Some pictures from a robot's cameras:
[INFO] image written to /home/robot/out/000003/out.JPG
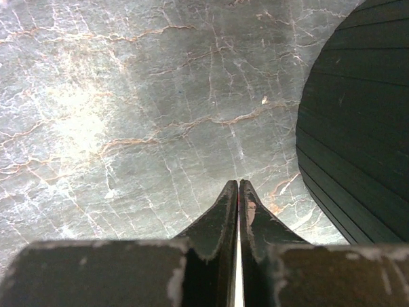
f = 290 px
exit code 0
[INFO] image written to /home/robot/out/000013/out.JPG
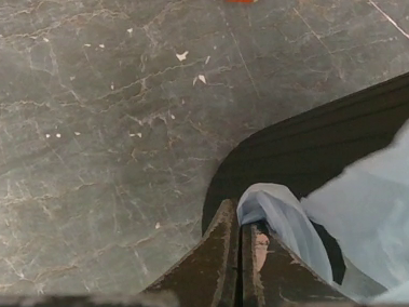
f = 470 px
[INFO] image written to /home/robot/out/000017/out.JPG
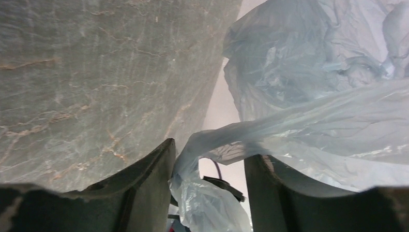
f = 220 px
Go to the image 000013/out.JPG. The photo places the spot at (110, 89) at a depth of thirty-seven centimetres.
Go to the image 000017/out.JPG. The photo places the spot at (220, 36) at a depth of fifty centimetres.
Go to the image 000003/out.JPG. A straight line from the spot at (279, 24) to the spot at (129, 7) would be eight centimetres long.
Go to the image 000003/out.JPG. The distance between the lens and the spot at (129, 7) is fifteen centimetres.
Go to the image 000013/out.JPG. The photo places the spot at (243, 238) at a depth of eleven centimetres.
